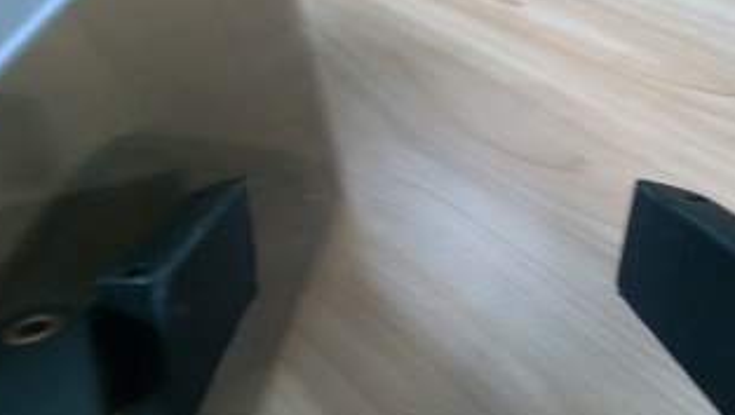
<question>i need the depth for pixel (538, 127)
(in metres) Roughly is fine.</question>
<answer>0.19 m from the camera.</answer>
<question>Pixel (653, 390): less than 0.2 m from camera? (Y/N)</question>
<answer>Y</answer>
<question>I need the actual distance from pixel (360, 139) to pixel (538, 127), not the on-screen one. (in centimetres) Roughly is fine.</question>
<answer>I get 7 cm.</answer>
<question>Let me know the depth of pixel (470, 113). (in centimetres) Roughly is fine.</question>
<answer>Close to 20 cm.</answer>
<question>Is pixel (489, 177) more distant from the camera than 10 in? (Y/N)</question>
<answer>N</answer>
